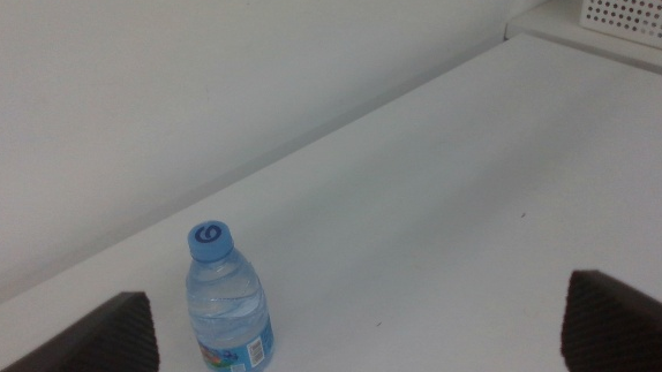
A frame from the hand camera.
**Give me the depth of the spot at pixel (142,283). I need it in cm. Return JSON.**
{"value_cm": 57.1}

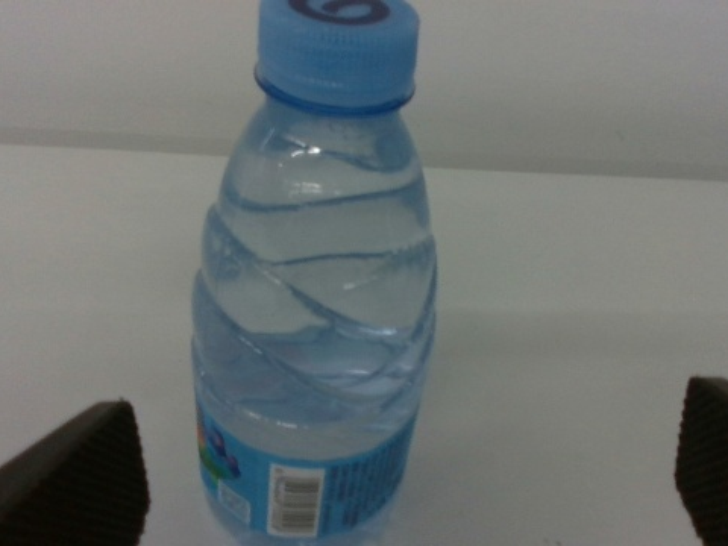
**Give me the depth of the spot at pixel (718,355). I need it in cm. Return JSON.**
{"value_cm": 31.4}

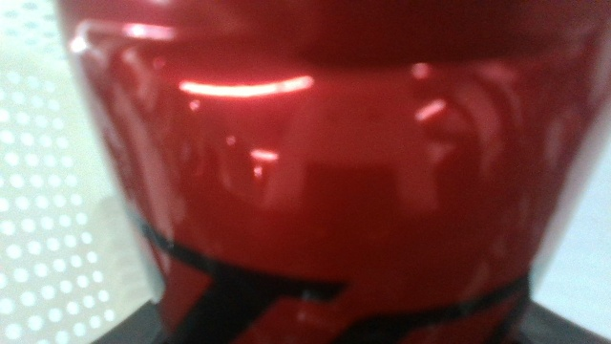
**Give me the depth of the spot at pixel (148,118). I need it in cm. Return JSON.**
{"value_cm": 36.9}

